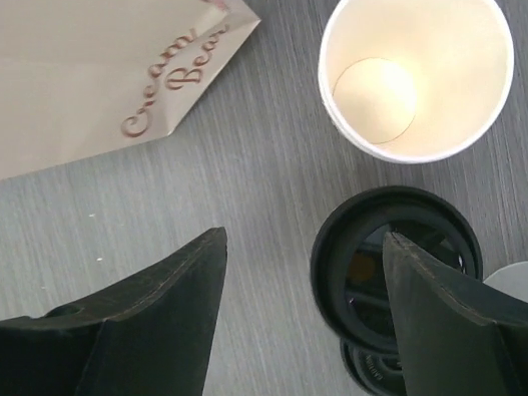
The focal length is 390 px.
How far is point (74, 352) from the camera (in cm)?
5.4
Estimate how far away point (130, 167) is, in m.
0.299
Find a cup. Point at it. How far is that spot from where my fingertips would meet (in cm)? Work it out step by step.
Where the fingertips would meet: at (302, 240), depth ≈ 14.9 cm
Cup: at (407, 103), depth ≈ 29.6 cm
Forward = object depth - fingertip depth = 29.6 - 14.9 = 14.7 cm
Right of the fingertips ≈ 7.6 cm
Down from the fingertips ≈ -8.5 cm
Distance = √(forward² + right² + down²) = √(14.7² + 7.6² + (-8.5)²) = 18.6 cm
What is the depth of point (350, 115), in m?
0.296
